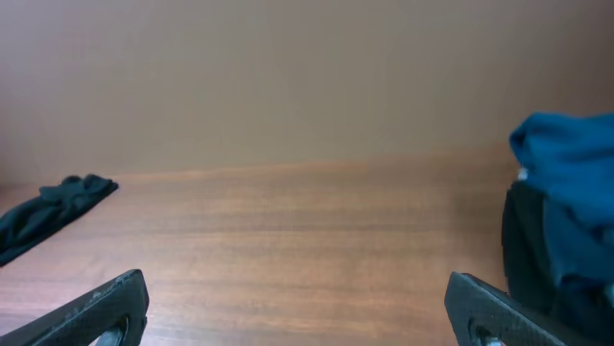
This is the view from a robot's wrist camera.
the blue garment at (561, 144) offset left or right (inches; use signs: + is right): +9.4
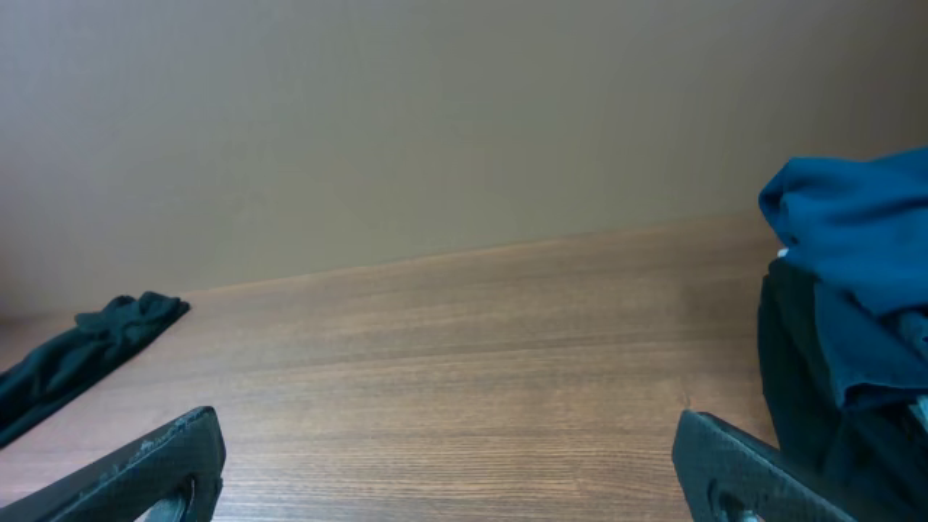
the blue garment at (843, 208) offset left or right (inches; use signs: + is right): +9.2
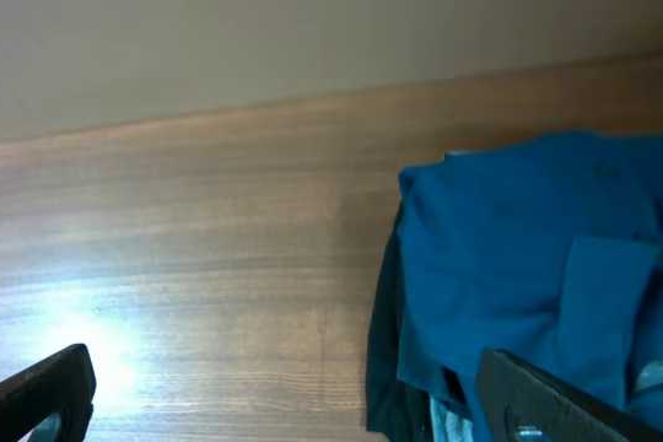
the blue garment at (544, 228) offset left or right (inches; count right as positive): +7.5
